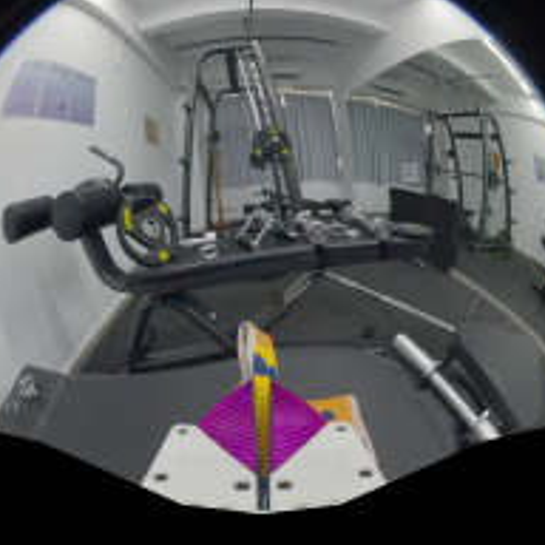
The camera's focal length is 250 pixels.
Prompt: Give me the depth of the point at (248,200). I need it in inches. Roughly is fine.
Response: 182 in.

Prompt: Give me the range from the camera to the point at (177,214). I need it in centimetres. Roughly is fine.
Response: 359 cm.

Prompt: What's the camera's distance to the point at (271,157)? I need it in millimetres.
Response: 2002 mm.

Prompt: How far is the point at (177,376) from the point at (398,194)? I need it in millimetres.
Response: 3241 mm.

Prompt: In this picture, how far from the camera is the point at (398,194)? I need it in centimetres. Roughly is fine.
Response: 280 cm.

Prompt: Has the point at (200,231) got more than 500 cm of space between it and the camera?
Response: No.

